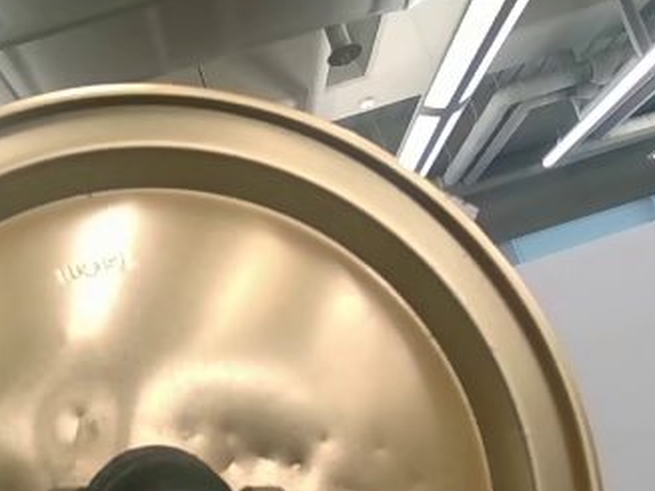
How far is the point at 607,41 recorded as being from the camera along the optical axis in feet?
15.987

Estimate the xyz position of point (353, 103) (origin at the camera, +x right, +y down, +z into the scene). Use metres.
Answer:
(0.138, -0.812, 4.646)

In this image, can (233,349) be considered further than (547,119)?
No

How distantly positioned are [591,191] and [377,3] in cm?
337.6

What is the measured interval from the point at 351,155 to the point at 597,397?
42.7 cm

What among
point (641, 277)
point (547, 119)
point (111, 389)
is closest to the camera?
point (111, 389)

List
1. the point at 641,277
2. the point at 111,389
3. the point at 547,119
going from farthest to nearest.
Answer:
1. the point at 547,119
2. the point at 641,277
3. the point at 111,389

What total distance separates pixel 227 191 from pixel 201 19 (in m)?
2.408

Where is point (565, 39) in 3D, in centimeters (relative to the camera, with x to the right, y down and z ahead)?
(134.3, -116.3, 471.9)

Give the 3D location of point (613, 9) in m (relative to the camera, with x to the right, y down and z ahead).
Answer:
(1.547, -1.277, 4.553)

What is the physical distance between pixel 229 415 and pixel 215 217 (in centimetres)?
4.0

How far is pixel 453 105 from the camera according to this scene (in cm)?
341.2

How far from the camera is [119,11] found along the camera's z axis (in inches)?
88.14

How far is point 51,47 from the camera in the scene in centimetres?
229.9

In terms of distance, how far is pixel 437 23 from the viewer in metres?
3.971

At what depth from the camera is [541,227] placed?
5.565m

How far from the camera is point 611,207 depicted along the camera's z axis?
18.413 feet

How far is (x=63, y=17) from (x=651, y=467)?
2077 millimetres

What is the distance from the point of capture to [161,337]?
149mm

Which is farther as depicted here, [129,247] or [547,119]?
[547,119]

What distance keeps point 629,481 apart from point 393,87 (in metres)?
4.205

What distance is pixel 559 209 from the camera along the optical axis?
18.362ft

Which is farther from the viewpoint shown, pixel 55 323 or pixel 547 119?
pixel 547 119
